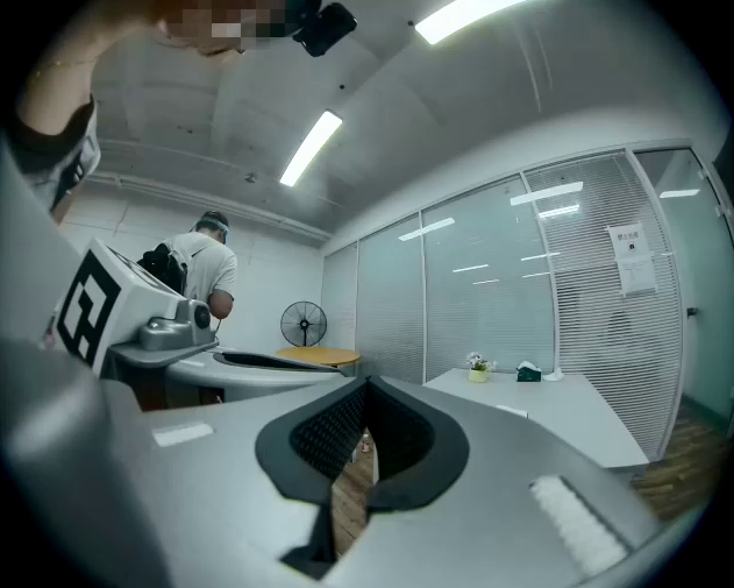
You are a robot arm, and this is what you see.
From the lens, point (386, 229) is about 7.0 feet away.
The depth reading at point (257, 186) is 8.1 feet.
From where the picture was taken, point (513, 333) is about 3.4 feet away.
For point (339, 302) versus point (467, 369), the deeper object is point (339, 302).
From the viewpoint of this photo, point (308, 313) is 10.0 feet away.
